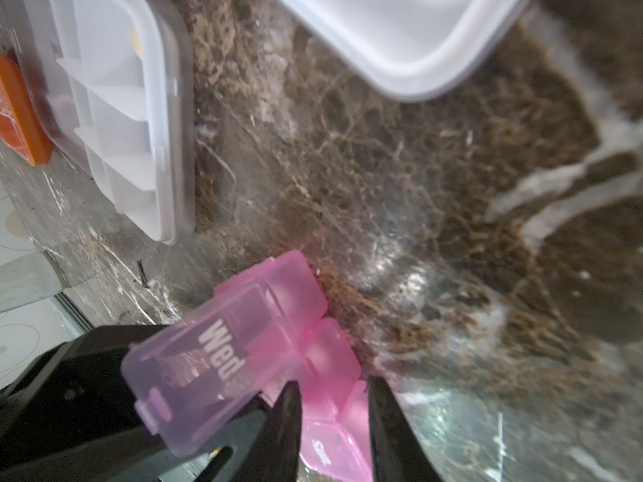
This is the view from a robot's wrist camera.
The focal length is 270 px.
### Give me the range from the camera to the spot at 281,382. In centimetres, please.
9.4 cm.

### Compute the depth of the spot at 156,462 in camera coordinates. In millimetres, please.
83 mm.

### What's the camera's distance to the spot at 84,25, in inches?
3.9 in.

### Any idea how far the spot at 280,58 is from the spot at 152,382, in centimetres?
9.1 cm.

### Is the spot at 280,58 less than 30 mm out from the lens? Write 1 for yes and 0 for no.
0

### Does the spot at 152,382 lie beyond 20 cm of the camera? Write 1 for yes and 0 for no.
0

